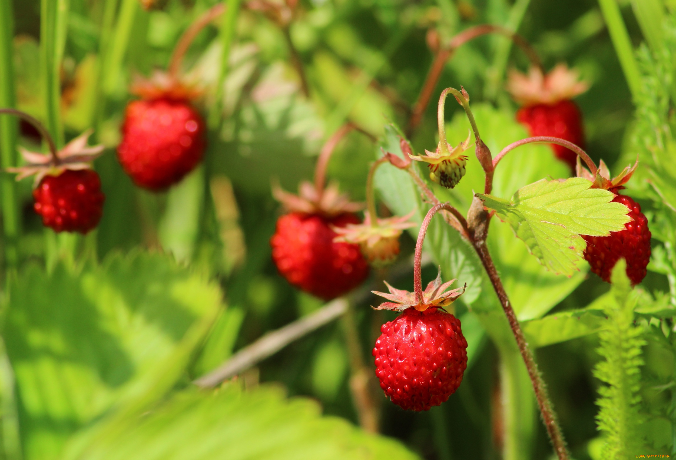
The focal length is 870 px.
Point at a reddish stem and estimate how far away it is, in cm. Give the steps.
Location: (449, 53)
Edge pixels: (408, 122), (510, 30)
Size in pixels = √((510 - 408)² + (122 - 30)²) = 137 px
Physical size ≈ 2.3 cm
Distance = focal length × physical size / size in pixels = 870 × 2.3 / 137 = 14.6 cm
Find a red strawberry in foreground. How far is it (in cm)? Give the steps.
Location: (421, 348)
Edge pixels: (416, 409), (440, 271)
Size in pixels = √((440 - 416)² + (409 - 271)²) = 140 px
Physical size ≈ 1.5 cm
Distance = focal length × physical size / size in pixels = 870 × 1.5 / 140 = 9.3 cm
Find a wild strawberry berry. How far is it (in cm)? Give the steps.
Location: (550, 106)
Edge pixels: (531, 68), (575, 167)
Size in pixels = √((575 - 531)² + (167 - 68)²) = 108 px
Physical size ≈ 1.9 cm
Distance = focal length × physical size / size in pixels = 870 × 1.9 / 108 = 15.3 cm
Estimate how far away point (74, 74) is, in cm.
16.1
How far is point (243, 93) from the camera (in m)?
0.163
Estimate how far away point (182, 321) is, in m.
0.110
